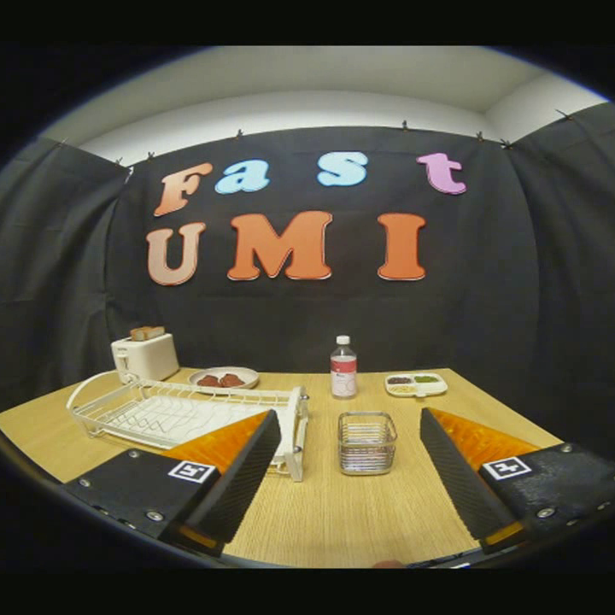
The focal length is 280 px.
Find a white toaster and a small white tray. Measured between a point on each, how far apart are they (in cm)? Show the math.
White toaster: pixel (146, 360), depth ≈ 62.9 cm
Small white tray: pixel (404, 389), depth ≈ 65.9 cm
Difference across the image ≈ 69.5 cm
Depth difference = 65.9 − 62.9 = 3.0 cm
Straight-line distance = √(difference across the image² + depth difference²) = √(69.5² + 3.0²) = 69.6 cm
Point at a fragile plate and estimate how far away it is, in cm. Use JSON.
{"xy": [248, 374], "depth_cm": 80.9}
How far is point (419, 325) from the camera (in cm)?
89.0
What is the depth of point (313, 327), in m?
0.90
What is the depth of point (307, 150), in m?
0.88
